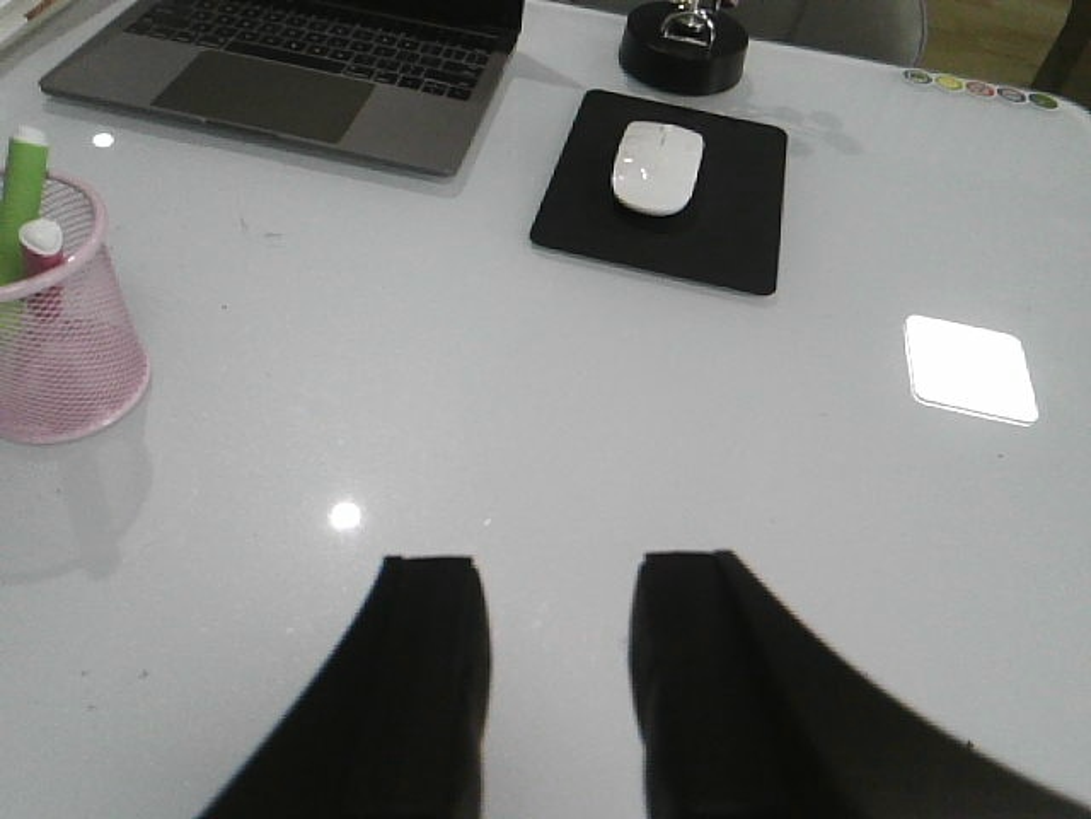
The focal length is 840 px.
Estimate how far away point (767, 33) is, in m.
0.880
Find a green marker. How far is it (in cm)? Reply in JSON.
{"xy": [28, 149], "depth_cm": 37.5}
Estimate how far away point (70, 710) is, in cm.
33.2
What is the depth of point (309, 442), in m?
0.428
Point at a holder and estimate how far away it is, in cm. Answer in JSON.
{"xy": [74, 362], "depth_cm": 39.1}
